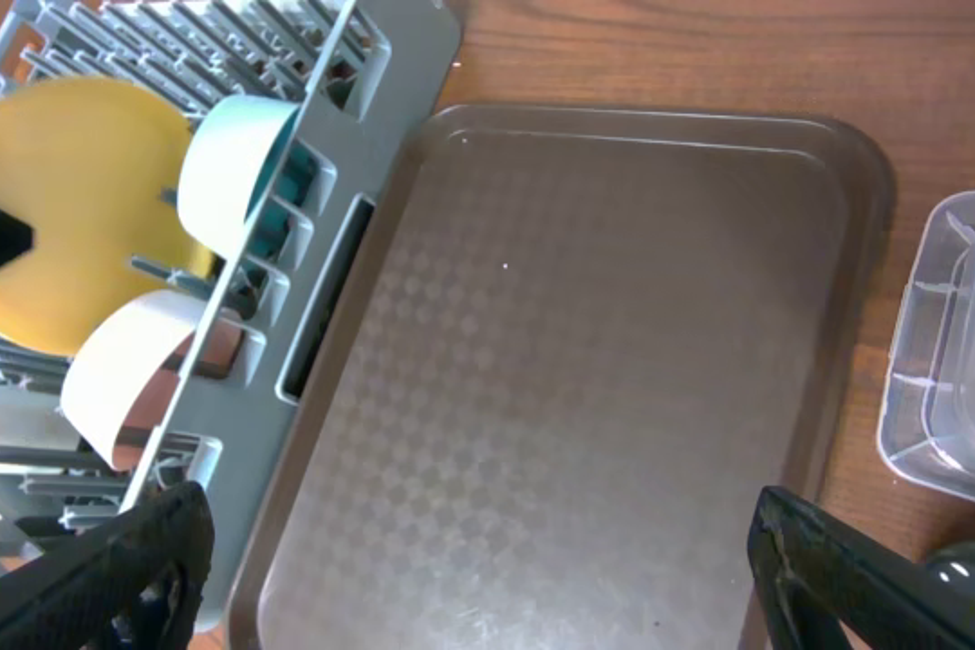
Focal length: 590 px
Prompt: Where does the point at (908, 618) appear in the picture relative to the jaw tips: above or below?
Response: Below

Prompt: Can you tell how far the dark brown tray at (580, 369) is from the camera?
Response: Approx. 333 mm

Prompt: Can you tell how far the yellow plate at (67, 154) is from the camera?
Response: Approx. 338 mm

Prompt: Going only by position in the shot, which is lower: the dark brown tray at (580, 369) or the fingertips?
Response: The fingertips

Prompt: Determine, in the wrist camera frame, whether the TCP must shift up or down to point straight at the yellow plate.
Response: Up

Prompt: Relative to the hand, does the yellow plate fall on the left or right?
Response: Left

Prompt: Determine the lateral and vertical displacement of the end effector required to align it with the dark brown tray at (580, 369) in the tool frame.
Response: 59 mm to the right, 91 mm down

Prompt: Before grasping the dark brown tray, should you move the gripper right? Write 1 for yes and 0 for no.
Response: 1

